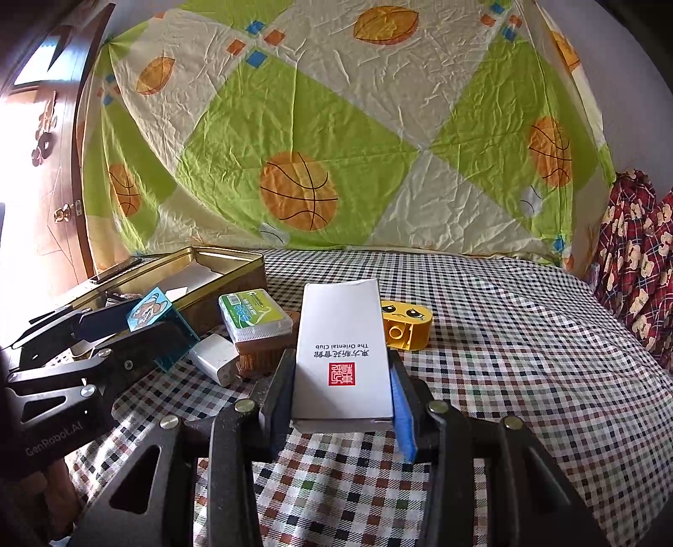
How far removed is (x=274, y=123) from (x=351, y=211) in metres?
0.230

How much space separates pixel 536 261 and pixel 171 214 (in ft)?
2.803

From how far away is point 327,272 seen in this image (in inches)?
16.65

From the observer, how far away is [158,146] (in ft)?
1.421

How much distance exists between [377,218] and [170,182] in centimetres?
49.6

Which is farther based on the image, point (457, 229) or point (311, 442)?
point (457, 229)

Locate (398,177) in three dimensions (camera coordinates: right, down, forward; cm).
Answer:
(10.7, -20.5, 43.2)

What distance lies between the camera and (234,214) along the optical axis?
508 millimetres

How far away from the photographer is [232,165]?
1.474 feet

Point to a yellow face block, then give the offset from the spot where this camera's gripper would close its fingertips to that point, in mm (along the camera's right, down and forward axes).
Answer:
(406,322), offset (59, -7, 97)

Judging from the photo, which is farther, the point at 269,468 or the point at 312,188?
the point at 312,188

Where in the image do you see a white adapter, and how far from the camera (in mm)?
(215, 358), 193 mm

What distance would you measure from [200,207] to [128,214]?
25.0 cm

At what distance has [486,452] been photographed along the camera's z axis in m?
0.060

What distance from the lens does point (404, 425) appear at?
3.04 inches

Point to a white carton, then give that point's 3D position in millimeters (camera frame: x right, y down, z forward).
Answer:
[341, 349], at (1, 26, 110)

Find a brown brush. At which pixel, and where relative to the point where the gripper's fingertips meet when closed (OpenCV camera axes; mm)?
[261, 358], offset (-60, 16, 56)

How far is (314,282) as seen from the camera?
389 millimetres

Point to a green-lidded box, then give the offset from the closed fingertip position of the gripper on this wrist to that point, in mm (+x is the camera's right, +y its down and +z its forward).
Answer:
(253, 316), offset (-74, -14, 80)

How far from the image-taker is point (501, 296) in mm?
329

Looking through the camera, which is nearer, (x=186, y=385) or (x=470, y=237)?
(x=186, y=385)

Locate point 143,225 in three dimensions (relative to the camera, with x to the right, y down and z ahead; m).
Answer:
(-0.517, -0.168, 0.520)
